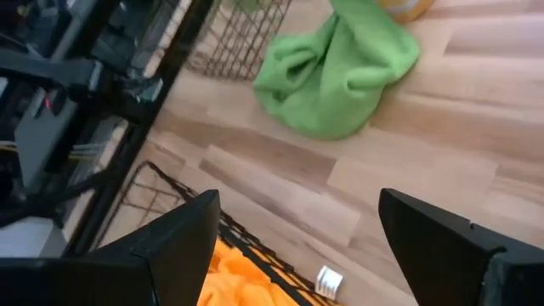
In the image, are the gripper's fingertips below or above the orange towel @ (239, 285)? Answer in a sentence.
The gripper's fingertips appear above the orange towel @ (239, 285) in the image.

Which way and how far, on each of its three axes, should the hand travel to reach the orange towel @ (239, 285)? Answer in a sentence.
Move 4.7 cm to the left, 16.1 cm down and 11.4 cm forward.

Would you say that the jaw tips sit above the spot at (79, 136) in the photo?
No.

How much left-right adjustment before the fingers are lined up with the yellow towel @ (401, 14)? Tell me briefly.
From here, 12.9 cm to the right.

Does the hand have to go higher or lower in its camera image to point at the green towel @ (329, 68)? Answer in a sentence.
Shift up, then it points at the green towel @ (329, 68).

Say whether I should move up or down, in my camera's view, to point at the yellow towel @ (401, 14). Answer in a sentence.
It has to go up to point at the yellow towel @ (401, 14).

